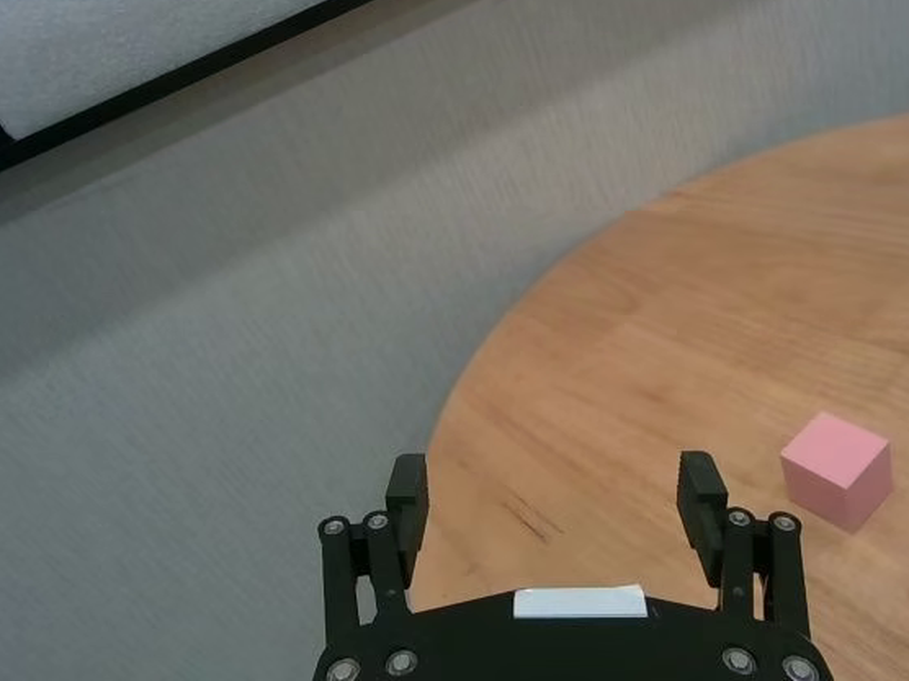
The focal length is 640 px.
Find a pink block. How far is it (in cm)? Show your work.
Position in the image: (837, 461)
Endpoints: (788, 445), (886, 494)
Span in pixels = √((886 − 788)² + (494 − 445)²) = 110 px
Real span ≈ 4.4 cm
Depth = focal length × real span ÷ span in pixels = 640 × 4.4 ÷ 110 = 25.6 cm
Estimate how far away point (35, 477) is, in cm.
46.9
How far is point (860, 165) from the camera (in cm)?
48.5
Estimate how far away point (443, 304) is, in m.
0.54
